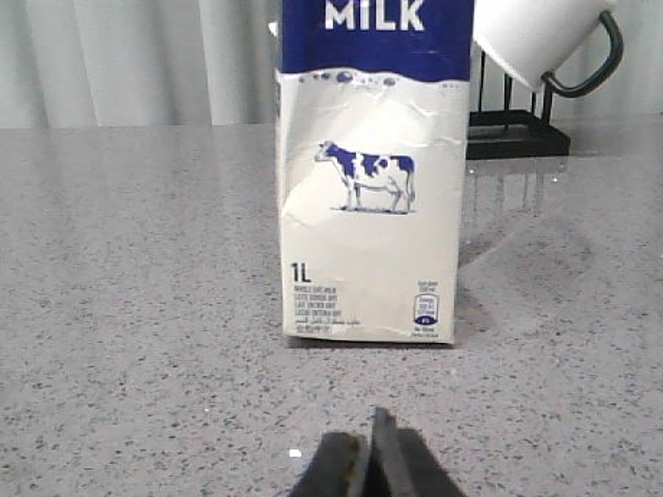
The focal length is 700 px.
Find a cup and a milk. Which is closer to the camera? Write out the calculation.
Cup: at (529, 36), depth ≈ 52.3 cm
Milk: at (375, 72), depth ≈ 25.6 cm
Compare the depths: 25.6 < 52.3
Closer to the camera: milk
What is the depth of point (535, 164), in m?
0.572
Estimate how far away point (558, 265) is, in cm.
38.5
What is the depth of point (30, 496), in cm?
22.4
